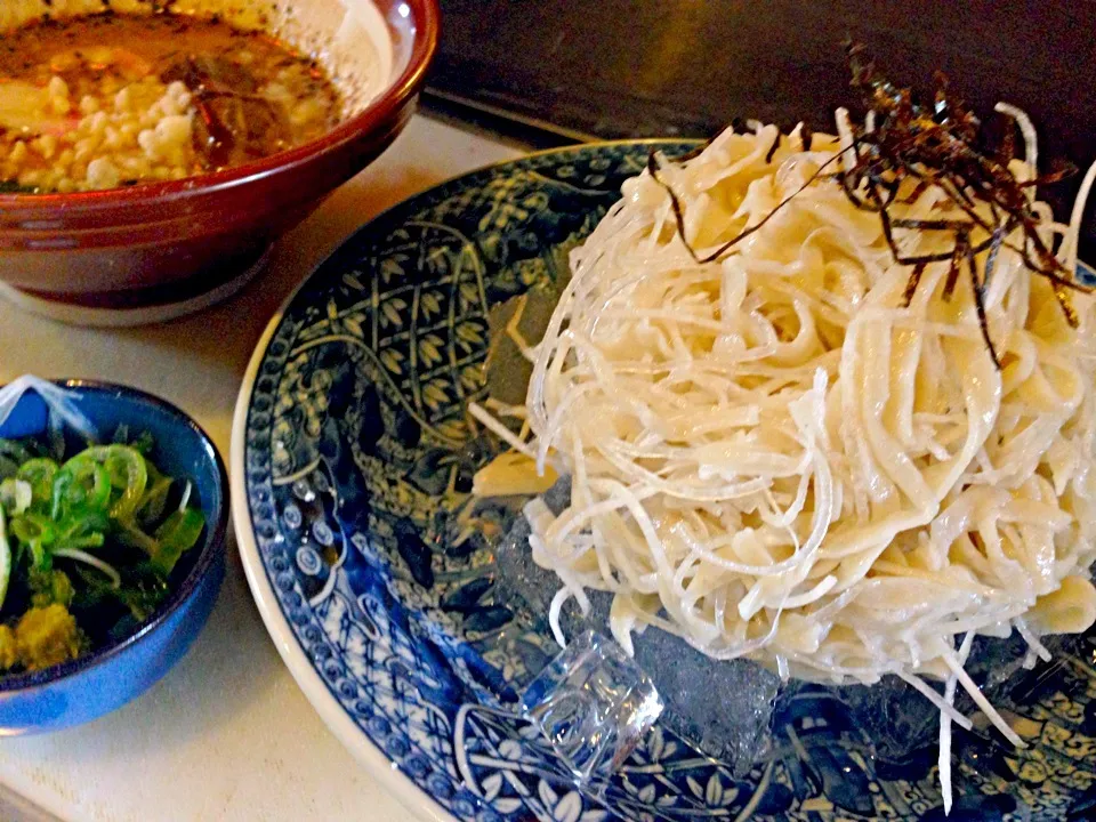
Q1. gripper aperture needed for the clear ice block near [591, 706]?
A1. 3.3 cm

